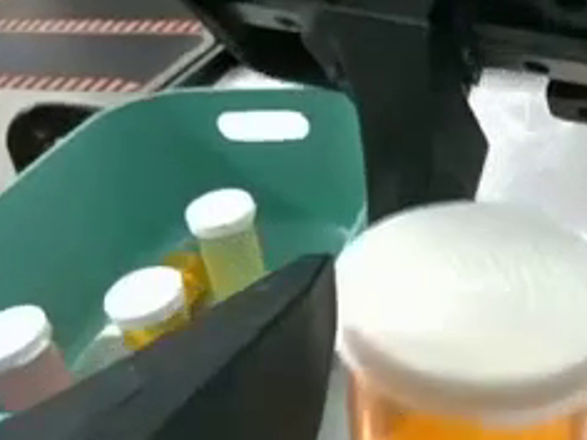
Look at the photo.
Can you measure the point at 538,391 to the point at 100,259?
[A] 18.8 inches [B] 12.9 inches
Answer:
B
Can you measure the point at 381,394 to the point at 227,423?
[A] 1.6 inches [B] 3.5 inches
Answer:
A
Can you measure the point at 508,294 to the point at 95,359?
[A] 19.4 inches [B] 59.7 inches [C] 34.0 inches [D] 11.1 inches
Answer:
D
